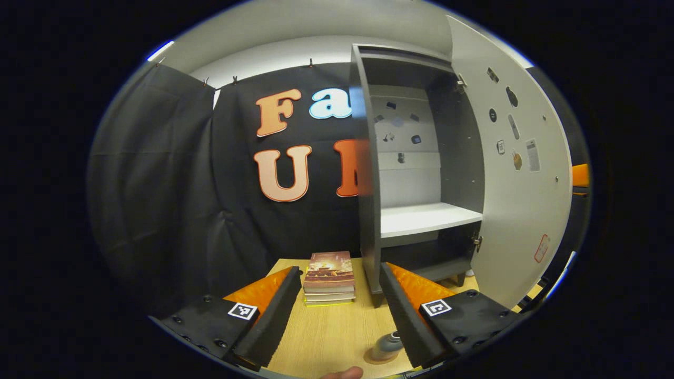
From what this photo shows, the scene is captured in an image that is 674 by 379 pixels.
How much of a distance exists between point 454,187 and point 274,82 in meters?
1.22

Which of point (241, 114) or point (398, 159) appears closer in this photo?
point (398, 159)

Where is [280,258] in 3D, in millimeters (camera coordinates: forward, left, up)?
(887, 323, -443)

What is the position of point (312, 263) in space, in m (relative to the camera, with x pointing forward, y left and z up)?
(0.630, 0.095, -0.332)

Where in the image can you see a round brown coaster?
[368, 356]

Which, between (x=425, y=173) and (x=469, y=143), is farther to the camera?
(x=425, y=173)

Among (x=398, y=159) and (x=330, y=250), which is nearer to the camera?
(x=398, y=159)

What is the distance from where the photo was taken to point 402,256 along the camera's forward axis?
0.56 metres

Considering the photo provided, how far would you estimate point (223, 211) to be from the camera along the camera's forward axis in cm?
81.8

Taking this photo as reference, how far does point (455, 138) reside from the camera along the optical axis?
1.635 ft

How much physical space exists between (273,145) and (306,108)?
0.30m

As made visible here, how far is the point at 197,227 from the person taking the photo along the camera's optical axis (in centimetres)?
64.2

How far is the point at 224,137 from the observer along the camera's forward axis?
801mm

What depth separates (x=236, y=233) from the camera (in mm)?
853

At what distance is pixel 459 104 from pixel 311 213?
88.2 centimetres

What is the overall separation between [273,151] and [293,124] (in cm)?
20.5

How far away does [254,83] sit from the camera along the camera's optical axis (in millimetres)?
817

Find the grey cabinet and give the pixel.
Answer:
[368,221]

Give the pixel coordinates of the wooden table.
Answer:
(326,337)

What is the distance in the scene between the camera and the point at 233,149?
2.727 ft
